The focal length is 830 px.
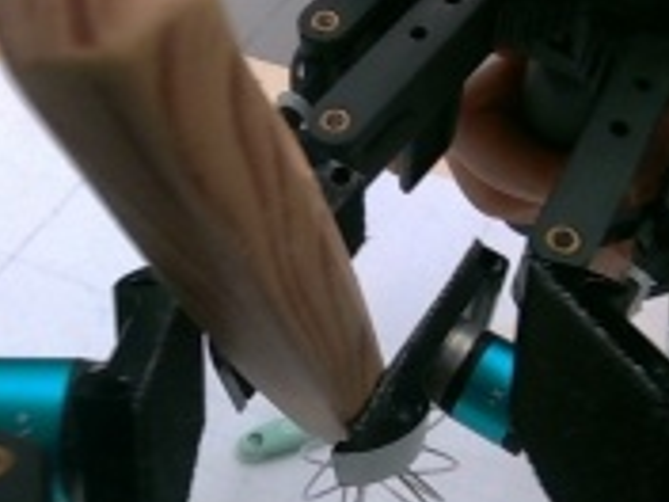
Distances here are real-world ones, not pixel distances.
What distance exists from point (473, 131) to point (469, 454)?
251 millimetres

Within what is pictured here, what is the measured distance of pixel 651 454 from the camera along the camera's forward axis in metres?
0.075

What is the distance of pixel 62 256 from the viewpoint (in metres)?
0.474

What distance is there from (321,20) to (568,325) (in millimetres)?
92

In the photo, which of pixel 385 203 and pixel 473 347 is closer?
pixel 473 347

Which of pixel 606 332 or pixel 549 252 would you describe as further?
pixel 549 252

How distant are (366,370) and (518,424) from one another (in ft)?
0.084

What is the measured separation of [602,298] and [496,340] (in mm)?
38

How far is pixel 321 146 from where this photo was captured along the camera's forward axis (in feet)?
0.489

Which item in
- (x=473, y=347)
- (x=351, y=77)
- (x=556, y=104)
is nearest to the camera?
(x=473, y=347)

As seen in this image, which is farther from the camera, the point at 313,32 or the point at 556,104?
the point at 556,104

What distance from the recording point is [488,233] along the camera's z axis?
1.781ft

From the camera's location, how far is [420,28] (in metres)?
0.158

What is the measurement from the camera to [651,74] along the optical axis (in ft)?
0.487

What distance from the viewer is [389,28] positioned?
16.7 cm

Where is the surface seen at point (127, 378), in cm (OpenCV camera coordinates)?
(-2.0, 1.2, 7.8)

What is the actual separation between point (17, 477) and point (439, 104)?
127 mm

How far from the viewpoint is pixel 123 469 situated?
0.255ft

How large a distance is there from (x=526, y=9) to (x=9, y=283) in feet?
1.204

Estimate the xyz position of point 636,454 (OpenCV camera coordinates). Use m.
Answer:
(0.028, 0.019, 0.078)

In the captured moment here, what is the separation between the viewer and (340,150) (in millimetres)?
149

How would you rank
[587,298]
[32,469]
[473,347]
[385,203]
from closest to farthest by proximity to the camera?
[32,469] → [587,298] → [473,347] → [385,203]

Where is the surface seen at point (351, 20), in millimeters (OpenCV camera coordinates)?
(3, -44, 160)
